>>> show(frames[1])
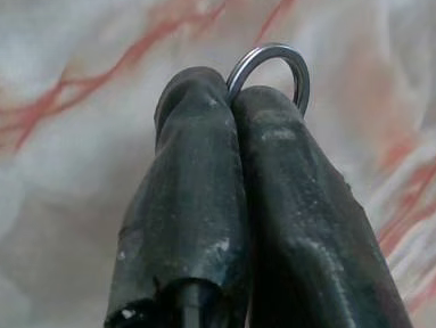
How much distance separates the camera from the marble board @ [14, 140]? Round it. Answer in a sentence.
From the lens, the marble board @ [14, 140] is about 14cm away.
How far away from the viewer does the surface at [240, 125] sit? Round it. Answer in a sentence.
Measured from the camera, the surface at [240, 125] is 8cm away.
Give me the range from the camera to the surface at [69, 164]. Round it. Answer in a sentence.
In camera coordinates, the surface at [69, 164] has a depth of 15cm.
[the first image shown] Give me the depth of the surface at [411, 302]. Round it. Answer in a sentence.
The surface at [411, 302] appears at a camera distance of 32cm.
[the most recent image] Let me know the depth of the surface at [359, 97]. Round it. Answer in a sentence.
Along the camera's viewing axis, the surface at [359, 97] is 20cm out.
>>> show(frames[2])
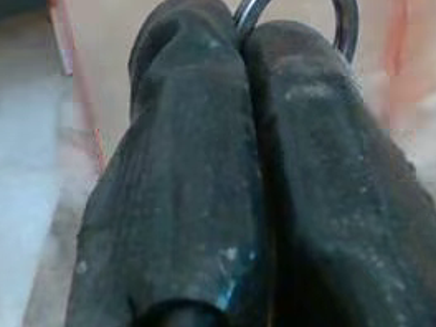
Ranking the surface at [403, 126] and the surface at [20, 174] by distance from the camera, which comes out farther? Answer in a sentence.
Measured from the camera, the farther of the surface at [403, 126] and the surface at [20, 174] is the surface at [20, 174].
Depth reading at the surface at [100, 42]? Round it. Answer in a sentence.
From the lens, the surface at [100, 42] is about 25cm away.
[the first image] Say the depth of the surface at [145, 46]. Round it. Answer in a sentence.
The depth at the surface at [145, 46] is 14cm.
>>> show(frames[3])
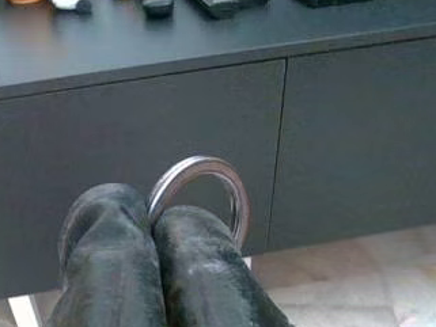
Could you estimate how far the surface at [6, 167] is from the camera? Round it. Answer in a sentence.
The image puts the surface at [6, 167] at a depth of 68cm.
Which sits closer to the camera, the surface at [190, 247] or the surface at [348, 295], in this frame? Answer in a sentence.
Between the surface at [348, 295] and the surface at [190, 247], the nearer to the camera turns out to be the surface at [190, 247].
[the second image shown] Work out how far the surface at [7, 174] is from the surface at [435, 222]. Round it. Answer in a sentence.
Measured in 3D, the distance from the surface at [7, 174] to the surface at [435, 222] is 114cm.
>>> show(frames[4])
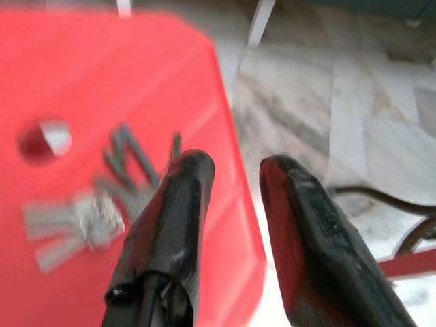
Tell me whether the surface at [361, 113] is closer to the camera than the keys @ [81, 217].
no
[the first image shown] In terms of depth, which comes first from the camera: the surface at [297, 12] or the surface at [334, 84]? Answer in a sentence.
Between the surface at [334, 84] and the surface at [297, 12], the nearer to the camera turns out to be the surface at [297, 12].
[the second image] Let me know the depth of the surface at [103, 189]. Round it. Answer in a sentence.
Looking through the camera, the surface at [103, 189] is about 6cm away.
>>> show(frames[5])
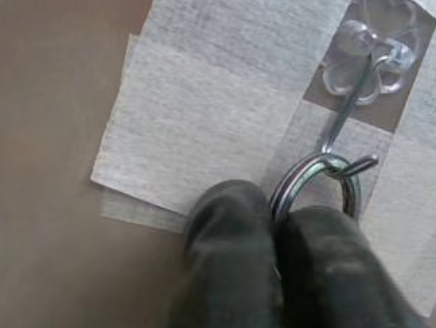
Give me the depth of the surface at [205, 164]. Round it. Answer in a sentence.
The camera is separated from the surface at [205, 164] by 10cm.
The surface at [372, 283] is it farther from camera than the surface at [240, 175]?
no
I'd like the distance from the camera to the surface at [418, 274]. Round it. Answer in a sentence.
Measured from the camera, the surface at [418, 274] is 14cm away.
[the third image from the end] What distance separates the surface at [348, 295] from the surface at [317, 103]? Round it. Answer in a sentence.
Taking depth into account, the surface at [348, 295] and the surface at [317, 103] are 50cm apart.
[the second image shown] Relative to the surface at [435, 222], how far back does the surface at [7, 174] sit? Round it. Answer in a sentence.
The extra depth of the surface at [7, 174] over the surface at [435, 222] is 108cm.
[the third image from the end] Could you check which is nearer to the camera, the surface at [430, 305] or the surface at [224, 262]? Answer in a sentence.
Between the surface at [430, 305] and the surface at [224, 262], the lens is nearest to the surface at [224, 262].
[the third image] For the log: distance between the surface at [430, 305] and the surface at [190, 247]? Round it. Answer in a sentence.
The Euclidean distance from the surface at [430, 305] to the surface at [190, 247] measures 113cm.
